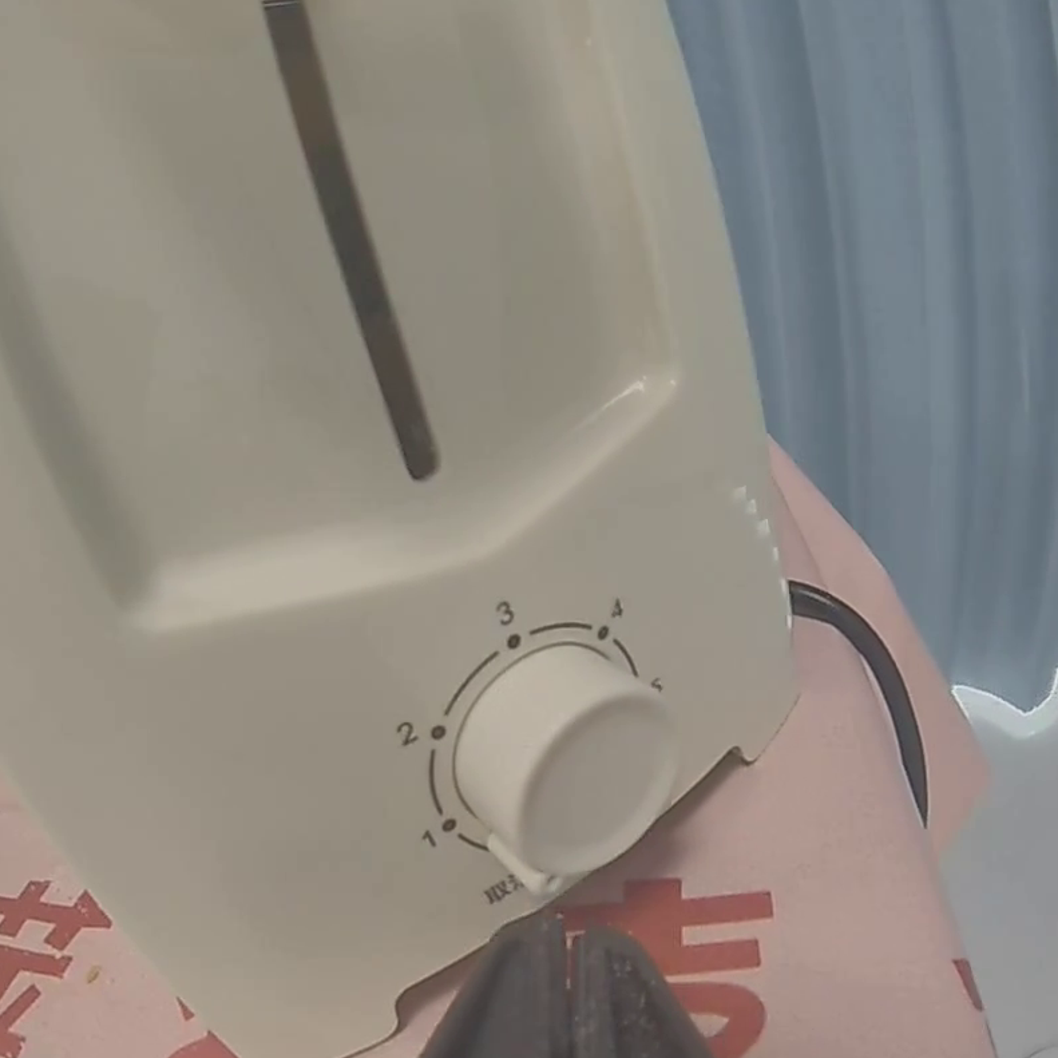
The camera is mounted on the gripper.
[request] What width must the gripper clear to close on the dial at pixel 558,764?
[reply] 1.1 inches.
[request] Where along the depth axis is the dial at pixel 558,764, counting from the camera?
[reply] 3.2 inches.
